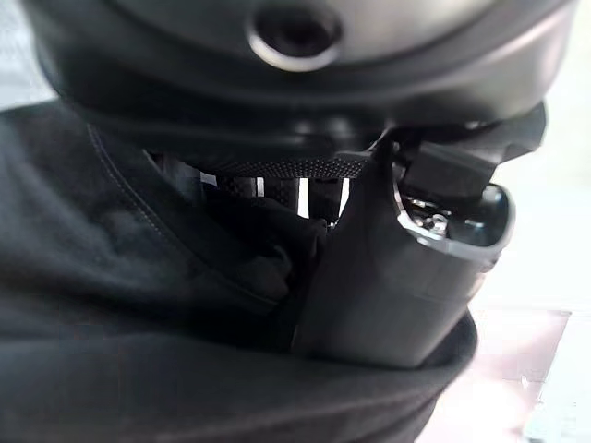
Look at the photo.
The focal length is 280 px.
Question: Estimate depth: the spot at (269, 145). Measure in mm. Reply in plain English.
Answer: The spot at (269, 145) sits 62mm from the camera.

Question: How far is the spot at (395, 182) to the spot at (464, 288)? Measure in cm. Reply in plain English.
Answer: Measured in 3D, the distance from the spot at (395, 182) to the spot at (464, 288) is 3cm.

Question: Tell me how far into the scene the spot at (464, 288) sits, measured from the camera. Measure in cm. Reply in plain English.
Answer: The spot at (464, 288) is at a depth of 6cm.

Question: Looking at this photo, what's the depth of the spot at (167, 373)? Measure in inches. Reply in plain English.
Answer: The spot at (167, 373) is at a depth of 3in.

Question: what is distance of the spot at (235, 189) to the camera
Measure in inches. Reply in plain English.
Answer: Along the camera's viewing axis, the spot at (235, 189) is 5in out.

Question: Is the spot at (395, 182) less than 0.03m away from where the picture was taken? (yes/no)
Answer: no

